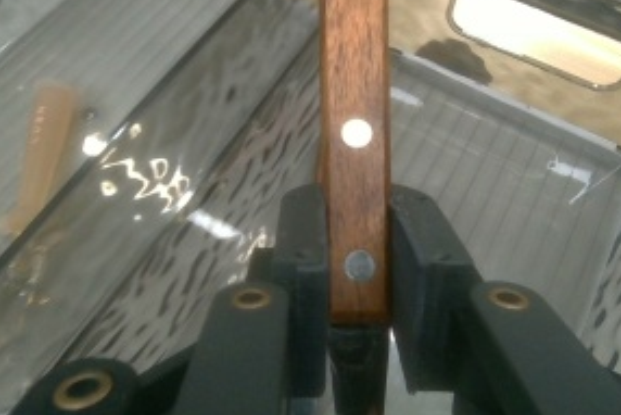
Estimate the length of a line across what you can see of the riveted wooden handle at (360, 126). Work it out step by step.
Actual span ≈ 1.2 cm
Edge pixels: (324, 127), (387, 126)
Span in pixels = √((387 - 324)² + (127 - 126)²) = 63 px
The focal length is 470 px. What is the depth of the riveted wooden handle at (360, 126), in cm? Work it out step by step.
Distance = focal length · actual span / span in pixels = 470 · 1.2 / 63 = 9.0 cm
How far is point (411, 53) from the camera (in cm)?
26.9
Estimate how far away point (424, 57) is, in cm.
26.6
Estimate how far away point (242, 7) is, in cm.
18.7
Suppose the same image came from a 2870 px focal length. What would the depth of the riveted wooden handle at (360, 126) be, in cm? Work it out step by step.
Distance = focal length · actual span / span in pixels = 2870 · 1.2 / 63 = 54.7 cm
